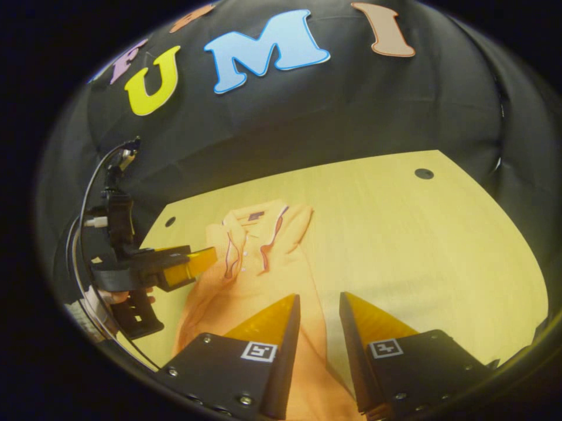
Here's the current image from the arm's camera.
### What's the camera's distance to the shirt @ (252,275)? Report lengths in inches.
About 13 in.

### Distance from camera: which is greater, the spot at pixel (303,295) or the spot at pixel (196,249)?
The spot at pixel (196,249).

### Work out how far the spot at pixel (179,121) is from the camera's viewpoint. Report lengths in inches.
About 22 in.

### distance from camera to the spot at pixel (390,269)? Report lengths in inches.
About 10 in.

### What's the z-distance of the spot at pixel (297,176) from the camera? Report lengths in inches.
About 24 in.

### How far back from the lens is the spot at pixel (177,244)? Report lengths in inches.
About 21 in.

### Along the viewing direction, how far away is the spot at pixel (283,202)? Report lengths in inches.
About 20 in.

